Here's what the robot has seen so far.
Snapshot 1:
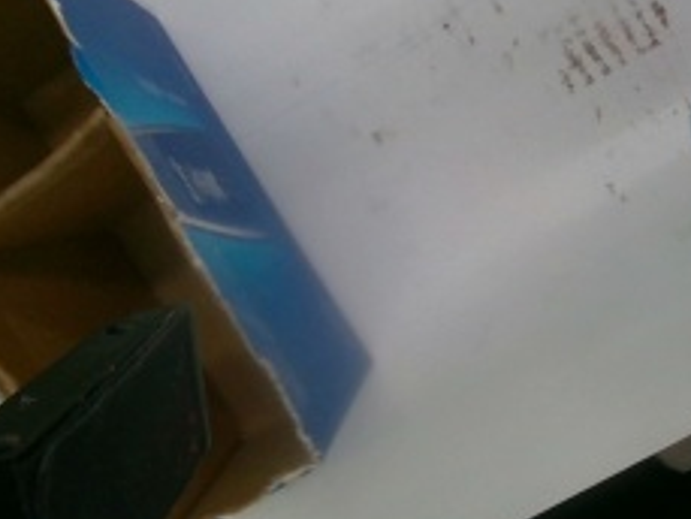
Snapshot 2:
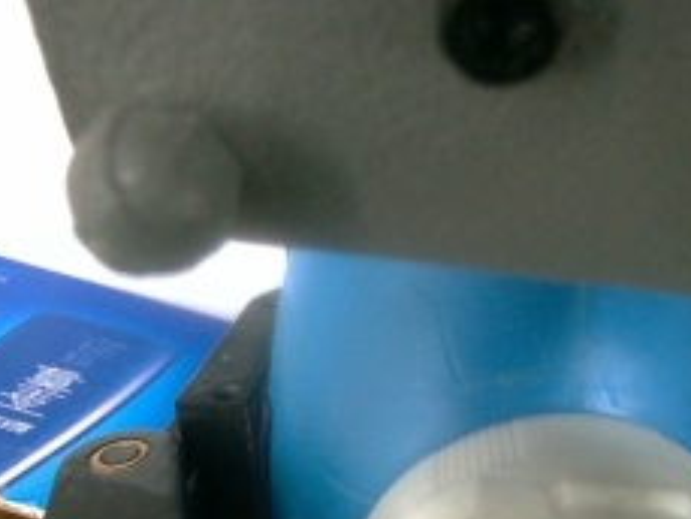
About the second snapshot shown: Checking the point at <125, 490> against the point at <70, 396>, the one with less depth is the point at <125, 490>.
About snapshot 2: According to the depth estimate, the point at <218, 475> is 7.7 centimetres from the camera.
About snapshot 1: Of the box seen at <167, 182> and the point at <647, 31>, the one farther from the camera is the point at <647, 31>.
